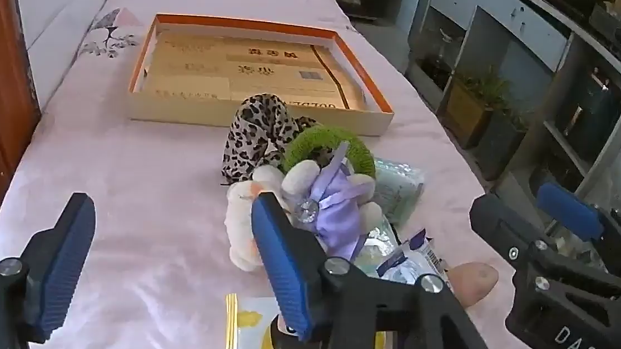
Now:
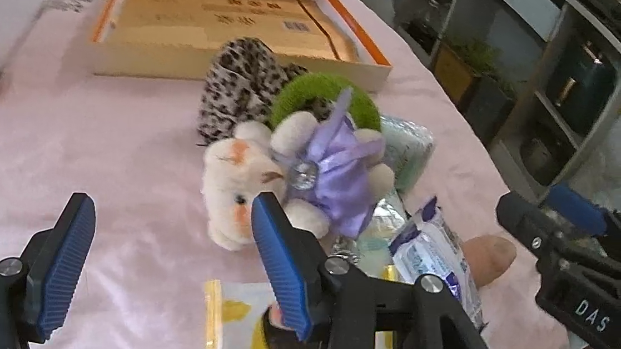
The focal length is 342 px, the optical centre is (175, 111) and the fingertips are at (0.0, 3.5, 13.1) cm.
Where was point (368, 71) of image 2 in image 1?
[372, 118]
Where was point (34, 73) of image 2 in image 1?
[74, 115]
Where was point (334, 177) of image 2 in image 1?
[331, 213]
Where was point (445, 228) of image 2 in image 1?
[430, 256]
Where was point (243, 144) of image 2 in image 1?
[259, 185]
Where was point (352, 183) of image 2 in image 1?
[346, 217]
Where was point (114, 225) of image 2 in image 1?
[151, 250]
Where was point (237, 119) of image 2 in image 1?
[255, 163]
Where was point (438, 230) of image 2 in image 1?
[424, 258]
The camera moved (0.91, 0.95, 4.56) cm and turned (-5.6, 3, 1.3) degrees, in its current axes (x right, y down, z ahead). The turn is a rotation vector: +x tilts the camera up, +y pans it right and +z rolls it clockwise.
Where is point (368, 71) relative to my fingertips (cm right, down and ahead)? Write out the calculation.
Same point in image 1: (372, 118)
Lens distortion: too large to triangulate
Depth by eye ≈ 30.2 cm
Right of the camera ≈ 19.4 cm
Down from the camera ≈ -4.0 cm
From the fingertips = (right, down, depth) − fingertips = (19.4, -4.0, 30.2) − (0.0, 3.5, 13.1) = (19.4, -7.5, 17.1) cm
Is that point where the fingertips would close? no
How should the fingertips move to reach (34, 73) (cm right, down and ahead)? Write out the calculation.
Same point in image 1: (74, 115)
Lens distortion: too large to triangulate
Depth by eye ≈ 31.7 cm
Right of the camera ≈ -13.9 cm
Down from the camera ≈ -3.7 cm
From the fingertips = (right, down, depth) − fingertips = (-13.9, -3.7, 31.7) − (0.0, 3.5, 13.1) = (-13.9, -7.2, 18.6) cm
Is that point where the fingertips would close? no
